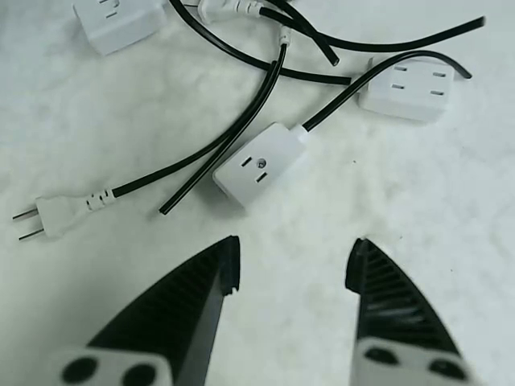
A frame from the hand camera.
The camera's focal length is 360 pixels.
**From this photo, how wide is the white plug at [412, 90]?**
0.044 m.

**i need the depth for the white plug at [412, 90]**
0.206 m.

